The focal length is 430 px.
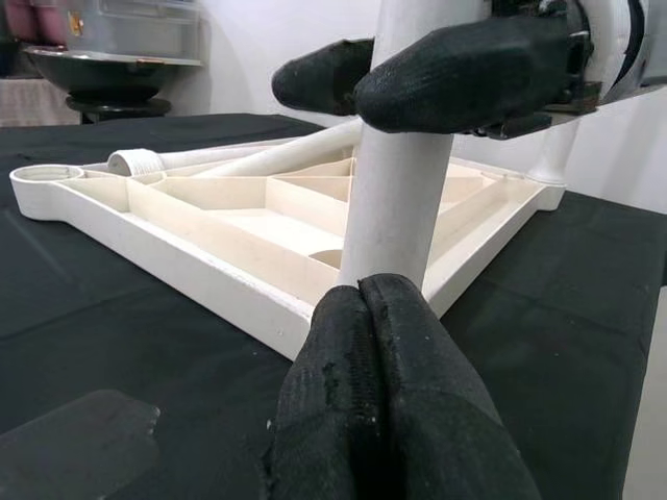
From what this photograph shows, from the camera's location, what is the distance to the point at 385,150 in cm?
14.9

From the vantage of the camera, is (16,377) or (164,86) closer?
(16,377)

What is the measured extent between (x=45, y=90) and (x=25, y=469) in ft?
3.453

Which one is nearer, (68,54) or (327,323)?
(327,323)

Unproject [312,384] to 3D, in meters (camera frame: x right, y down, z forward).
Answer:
(-0.004, 0.020, 0.063)

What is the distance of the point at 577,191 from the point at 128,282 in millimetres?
637

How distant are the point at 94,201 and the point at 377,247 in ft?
0.812

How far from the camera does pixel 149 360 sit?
0.721 feet

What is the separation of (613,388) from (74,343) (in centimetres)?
31.2

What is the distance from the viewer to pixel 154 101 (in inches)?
38.70

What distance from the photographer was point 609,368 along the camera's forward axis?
0.271 m

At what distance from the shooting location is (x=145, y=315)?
25.2 cm

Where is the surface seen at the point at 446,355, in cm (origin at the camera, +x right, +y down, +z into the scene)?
(1.7, 1.6, 6.6)

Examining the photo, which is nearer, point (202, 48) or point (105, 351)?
point (105, 351)

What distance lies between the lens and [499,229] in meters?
0.377

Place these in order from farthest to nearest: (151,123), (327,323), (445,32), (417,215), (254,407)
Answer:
(151,123)
(254,407)
(417,215)
(445,32)
(327,323)

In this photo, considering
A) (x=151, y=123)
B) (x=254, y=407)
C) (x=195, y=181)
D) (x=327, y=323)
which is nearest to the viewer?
(x=327, y=323)

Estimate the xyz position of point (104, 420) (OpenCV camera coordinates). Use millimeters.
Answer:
(-103, 74, 186)

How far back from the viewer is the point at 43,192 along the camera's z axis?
13.20 inches

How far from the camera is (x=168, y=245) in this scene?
26.4cm

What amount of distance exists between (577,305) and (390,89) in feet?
1.000

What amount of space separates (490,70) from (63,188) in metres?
0.332

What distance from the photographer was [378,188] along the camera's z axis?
155 millimetres
